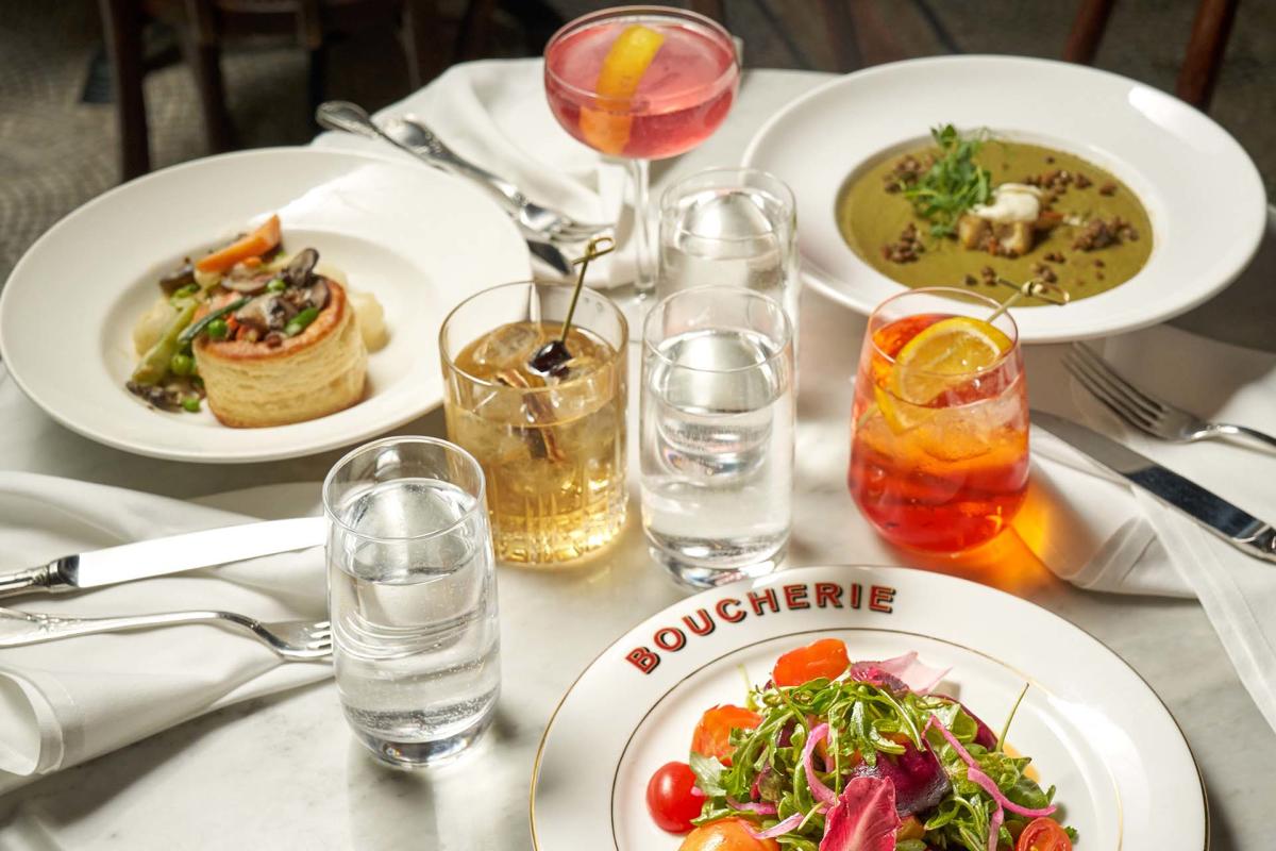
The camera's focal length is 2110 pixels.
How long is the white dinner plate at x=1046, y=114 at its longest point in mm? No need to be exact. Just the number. 280
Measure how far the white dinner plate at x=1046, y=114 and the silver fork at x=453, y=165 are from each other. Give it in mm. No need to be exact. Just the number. 335
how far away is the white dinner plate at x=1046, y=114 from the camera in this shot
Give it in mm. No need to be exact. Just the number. 1190
